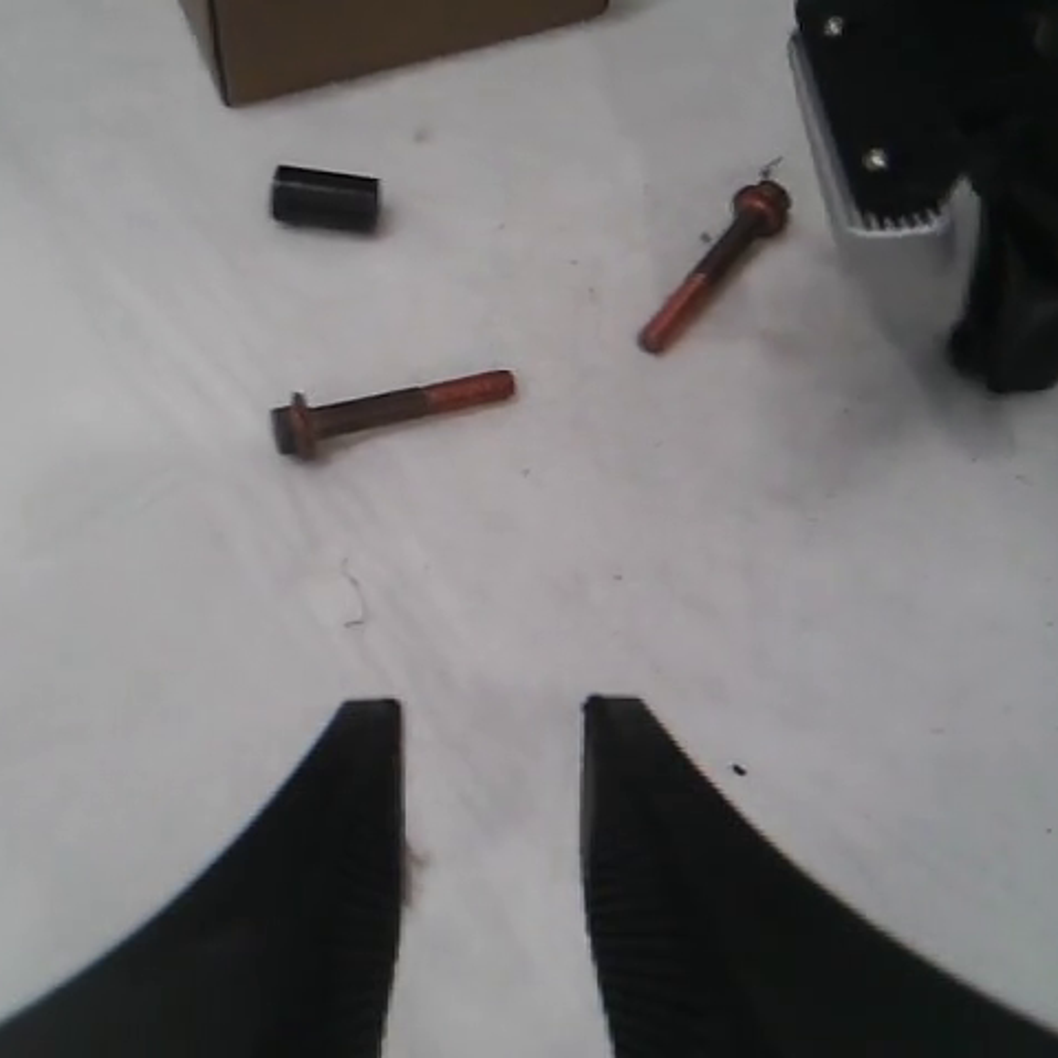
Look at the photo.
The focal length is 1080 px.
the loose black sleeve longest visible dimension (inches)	1.3
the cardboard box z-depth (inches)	14.9
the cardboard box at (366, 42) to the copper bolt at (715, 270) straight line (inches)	5.7
